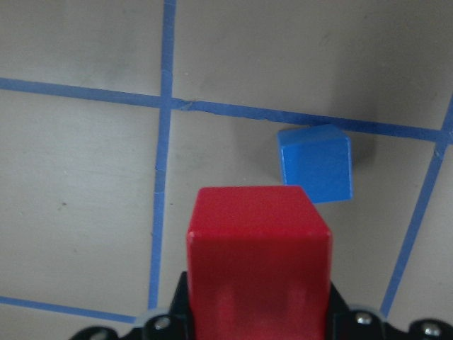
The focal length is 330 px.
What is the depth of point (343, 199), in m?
0.246
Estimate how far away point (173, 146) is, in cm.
29.4
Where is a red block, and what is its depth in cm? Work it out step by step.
Position in the image: (260, 240)
Edges: (188, 263), (330, 263)
Size in pixels = 330 − 188 = 142 px
True size ≈ 5.0 cm
Distance = focal length × true size / size in pixels = 330 × 5.0 / 142 = 11.6 cm
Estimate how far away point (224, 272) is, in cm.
11.9
